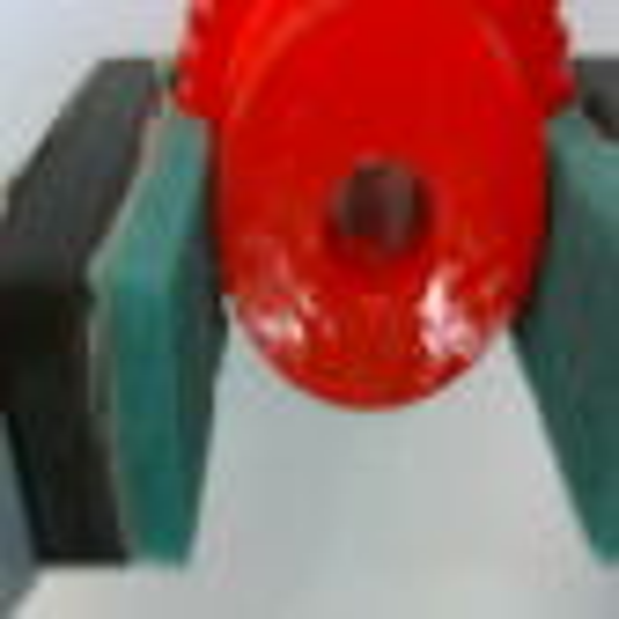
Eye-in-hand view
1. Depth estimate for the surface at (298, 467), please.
Its depth is about 13.6 inches.
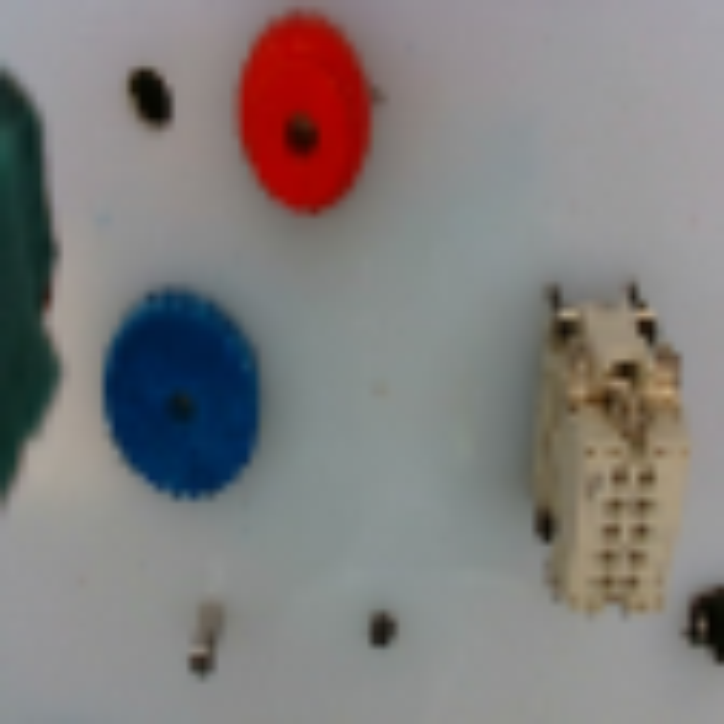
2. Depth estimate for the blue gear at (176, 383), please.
Its depth is about 14.9 inches.
